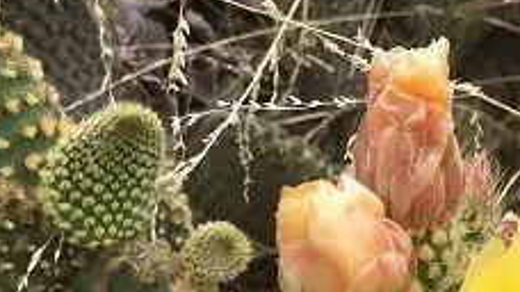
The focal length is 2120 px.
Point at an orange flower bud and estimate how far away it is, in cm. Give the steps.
Location: (411, 138)
Edges: (407, 49), (416, 231)
Size in pixels = sqrt((416 - 407)^2 + (231 - 49)^2) = 182 px
Actual size ≈ 3.8 cm
Distance = focal length * actual size / size in pixels = 2120 * 3.8 / 182 = 44.3 cm
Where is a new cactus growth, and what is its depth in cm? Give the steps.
Location: (106, 176)
Edges: (71, 242), (142, 108)
Size in pixels = sqrt((142 - 71)^2 + (242 - 108)^2) = 152 px
Actual size ≈ 4.0 cm
Distance = focal length * actual size / size in pixels = 2120 * 4.0 / 152 = 55.8 cm
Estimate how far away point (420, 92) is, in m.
0.436
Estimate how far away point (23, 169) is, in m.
0.569
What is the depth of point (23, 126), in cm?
56.8
